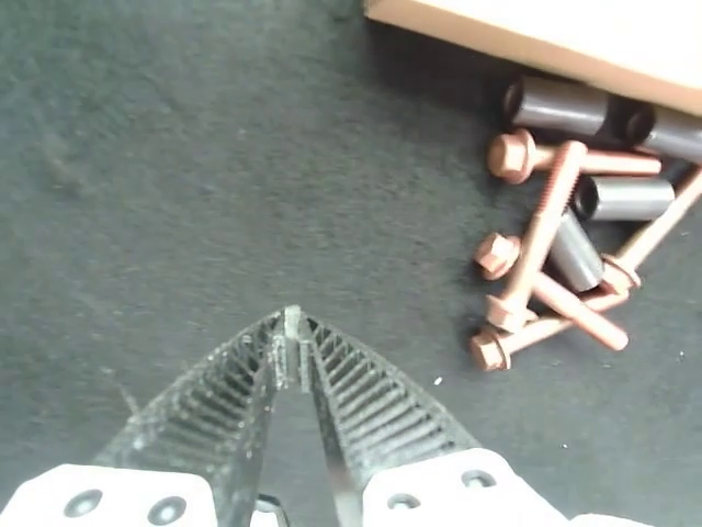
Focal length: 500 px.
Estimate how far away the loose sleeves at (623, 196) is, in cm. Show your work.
Physical size ≈ 1.7 cm
Opposite edges: (623, 177), (623, 221)
Size in pixels = 221 - 177 = 44 px
Distance from the camera = focal length × physical size / size in pixels = 500 × 1.7 / 44 = 19.3 cm
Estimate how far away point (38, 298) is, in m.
0.178
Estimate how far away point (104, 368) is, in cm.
18.5
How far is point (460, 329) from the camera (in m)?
0.205
